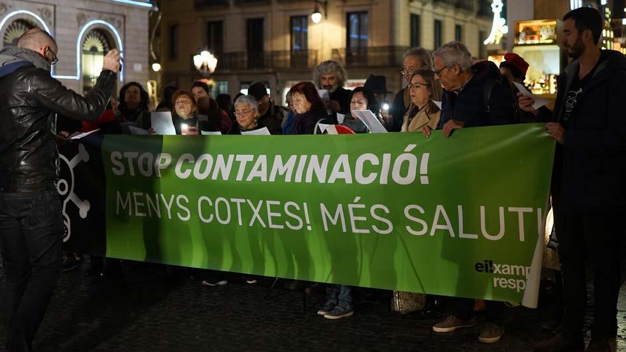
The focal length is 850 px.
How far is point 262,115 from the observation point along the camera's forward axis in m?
8.78

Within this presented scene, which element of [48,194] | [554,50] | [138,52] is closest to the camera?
[48,194]

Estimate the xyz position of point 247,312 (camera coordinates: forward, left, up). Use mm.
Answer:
(6539, 504, -1044)

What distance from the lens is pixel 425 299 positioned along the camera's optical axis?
6.37 m

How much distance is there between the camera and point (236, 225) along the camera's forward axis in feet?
21.4

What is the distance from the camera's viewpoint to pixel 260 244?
6.45 m

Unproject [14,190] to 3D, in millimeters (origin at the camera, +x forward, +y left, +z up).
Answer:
(4898, 1685, -83)

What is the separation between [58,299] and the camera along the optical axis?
7040 millimetres

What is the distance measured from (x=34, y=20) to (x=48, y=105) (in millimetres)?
26977

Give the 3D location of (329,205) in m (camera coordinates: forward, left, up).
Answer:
(6.03, -0.12, -0.21)

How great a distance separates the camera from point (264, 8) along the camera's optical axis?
4869 centimetres

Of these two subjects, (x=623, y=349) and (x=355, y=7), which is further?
(x=355, y=7)

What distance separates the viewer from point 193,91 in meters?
9.57

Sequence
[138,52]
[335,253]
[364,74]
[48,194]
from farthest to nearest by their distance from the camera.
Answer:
[364,74]
[138,52]
[335,253]
[48,194]

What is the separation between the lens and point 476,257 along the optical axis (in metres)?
5.46

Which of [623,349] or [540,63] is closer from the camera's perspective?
[623,349]

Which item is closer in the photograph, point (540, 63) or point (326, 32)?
point (540, 63)

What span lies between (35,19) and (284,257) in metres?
26.2

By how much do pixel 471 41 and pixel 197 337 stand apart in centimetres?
4846

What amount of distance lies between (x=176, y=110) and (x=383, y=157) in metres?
2.94

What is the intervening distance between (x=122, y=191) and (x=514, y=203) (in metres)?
3.39

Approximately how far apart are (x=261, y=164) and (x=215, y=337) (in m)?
1.33

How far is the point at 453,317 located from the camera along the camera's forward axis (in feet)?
19.4
